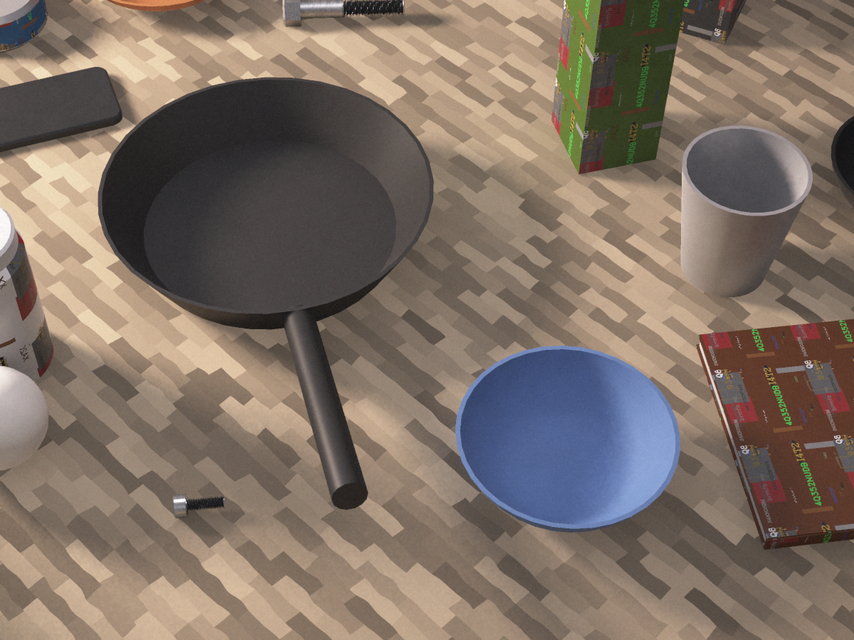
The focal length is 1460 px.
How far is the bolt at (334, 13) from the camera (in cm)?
123.3
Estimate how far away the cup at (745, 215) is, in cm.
103.4
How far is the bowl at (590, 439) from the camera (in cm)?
91.0
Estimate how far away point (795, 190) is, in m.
1.01
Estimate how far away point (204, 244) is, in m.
1.07
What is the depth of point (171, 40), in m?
1.22
